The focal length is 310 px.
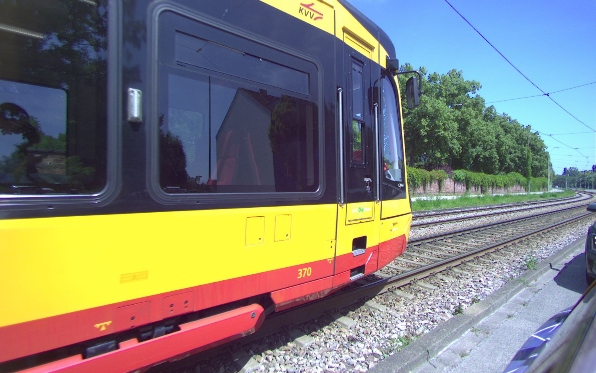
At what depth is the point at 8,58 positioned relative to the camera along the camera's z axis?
155cm

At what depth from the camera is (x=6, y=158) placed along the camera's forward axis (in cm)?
158

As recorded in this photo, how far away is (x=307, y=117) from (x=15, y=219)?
2.04 m

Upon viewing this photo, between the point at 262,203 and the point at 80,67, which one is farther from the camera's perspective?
the point at 262,203

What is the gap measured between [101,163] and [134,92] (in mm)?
2720

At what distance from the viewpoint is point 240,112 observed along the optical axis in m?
5.01

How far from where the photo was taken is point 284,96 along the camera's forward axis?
2.61 meters

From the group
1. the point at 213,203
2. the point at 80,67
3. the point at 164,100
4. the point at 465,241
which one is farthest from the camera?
the point at 465,241

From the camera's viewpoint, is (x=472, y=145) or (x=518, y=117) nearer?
(x=472, y=145)

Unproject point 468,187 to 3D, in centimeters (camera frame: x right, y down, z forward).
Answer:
(2158, 60, 3812)

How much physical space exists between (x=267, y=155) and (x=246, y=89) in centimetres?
111

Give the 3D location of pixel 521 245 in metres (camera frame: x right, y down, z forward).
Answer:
(5.84, 1.54, 7.91)

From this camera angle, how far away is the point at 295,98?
8.90 feet

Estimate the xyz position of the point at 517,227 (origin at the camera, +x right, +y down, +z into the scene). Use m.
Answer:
(8.29, 1.58, 11.41)

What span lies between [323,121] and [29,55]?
2119 millimetres

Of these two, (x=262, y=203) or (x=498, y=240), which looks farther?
(x=498, y=240)

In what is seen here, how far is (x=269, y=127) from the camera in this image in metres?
3.42

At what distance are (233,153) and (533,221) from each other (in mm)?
15791

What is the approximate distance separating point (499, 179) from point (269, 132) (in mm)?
52152

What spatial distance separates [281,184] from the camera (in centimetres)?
262

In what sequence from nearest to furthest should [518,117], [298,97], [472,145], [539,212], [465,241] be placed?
1. [298,97]
2. [465,241]
3. [539,212]
4. [472,145]
5. [518,117]

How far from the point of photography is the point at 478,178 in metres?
39.8

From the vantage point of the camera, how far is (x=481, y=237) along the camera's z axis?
9.34 metres
